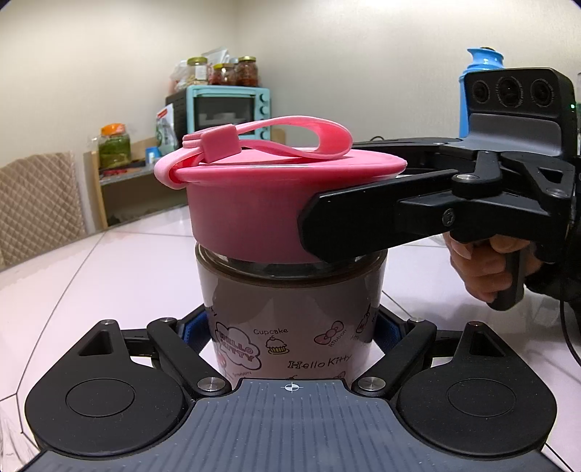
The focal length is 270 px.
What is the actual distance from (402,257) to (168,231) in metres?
0.365

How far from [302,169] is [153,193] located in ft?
4.131

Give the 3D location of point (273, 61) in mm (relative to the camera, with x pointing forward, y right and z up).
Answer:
(1137, -103, 882)

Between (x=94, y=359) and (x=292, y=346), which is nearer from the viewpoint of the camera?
(x=94, y=359)

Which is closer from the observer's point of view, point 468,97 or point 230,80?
point 468,97

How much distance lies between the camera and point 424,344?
76 mm

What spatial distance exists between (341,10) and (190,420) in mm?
1306

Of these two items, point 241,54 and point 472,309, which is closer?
point 472,309

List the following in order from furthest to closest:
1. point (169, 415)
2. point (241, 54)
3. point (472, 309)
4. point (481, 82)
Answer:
1. point (241, 54)
2. point (472, 309)
3. point (481, 82)
4. point (169, 415)

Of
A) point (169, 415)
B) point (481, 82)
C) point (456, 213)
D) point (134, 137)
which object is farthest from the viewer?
point (134, 137)

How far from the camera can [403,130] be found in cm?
88.3

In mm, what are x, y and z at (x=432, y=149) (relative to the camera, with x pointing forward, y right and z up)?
(132, 77, 50)

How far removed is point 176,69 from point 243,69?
320 millimetres

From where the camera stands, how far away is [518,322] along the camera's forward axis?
194 mm

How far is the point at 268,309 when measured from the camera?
8.2 cm

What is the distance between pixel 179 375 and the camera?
66 mm

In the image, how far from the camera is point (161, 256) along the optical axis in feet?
1.099

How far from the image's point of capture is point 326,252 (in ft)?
0.243

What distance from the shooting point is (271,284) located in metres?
0.079

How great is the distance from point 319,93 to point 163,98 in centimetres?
73.5

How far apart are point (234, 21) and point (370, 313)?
1745 millimetres

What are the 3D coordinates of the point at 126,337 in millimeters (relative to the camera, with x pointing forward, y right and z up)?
(81, -61, -36)

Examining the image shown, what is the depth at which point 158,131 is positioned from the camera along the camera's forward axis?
1.004m
